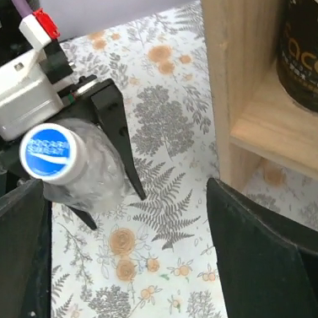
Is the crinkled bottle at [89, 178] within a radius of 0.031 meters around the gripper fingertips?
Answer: nope
